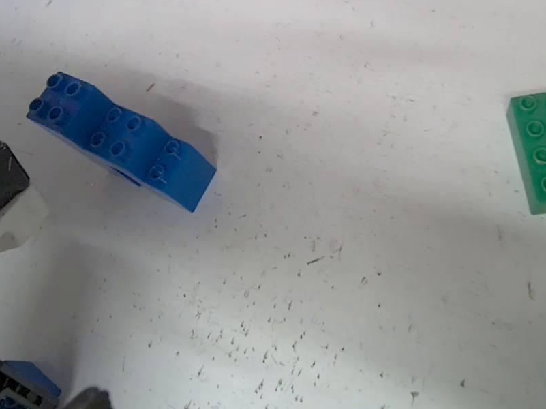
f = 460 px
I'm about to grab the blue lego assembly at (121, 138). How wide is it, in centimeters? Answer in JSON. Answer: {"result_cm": 3.3}
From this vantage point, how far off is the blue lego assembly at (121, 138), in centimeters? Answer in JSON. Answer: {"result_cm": 26.9}
